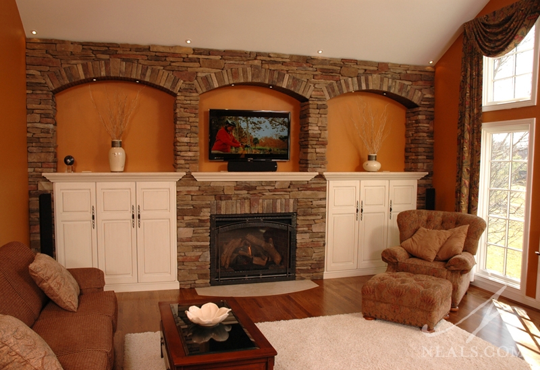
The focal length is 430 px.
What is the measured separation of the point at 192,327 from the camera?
9.85 ft

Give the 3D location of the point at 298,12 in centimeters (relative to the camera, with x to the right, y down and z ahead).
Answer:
(33, -202, 505)

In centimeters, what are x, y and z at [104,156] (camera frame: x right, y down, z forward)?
(-208, -36, 543)

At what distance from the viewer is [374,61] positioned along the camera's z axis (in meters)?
6.00

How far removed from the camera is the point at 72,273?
388 centimetres

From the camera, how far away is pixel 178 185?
5.32 m

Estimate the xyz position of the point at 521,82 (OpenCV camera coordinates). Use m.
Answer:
(2.95, -1.20, 5.04)

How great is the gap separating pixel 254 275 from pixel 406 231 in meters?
2.03

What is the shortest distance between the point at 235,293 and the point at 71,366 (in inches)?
114

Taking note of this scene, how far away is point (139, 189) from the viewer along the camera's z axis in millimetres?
5195

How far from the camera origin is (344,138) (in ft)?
20.5

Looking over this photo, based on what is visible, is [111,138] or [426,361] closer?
[426,361]

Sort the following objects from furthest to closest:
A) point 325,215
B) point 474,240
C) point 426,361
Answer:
point 325,215, point 474,240, point 426,361

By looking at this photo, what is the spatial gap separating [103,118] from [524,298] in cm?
540

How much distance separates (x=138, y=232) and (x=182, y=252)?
1.93 feet

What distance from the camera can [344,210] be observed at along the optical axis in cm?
595

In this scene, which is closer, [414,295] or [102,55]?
[414,295]

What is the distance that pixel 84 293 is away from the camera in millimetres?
3785

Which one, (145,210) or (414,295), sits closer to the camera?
(414,295)

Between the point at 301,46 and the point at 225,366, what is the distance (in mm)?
4182

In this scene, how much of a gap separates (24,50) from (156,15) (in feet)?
5.03

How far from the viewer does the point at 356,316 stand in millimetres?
4395

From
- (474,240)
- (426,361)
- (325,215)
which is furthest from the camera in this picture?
(325,215)
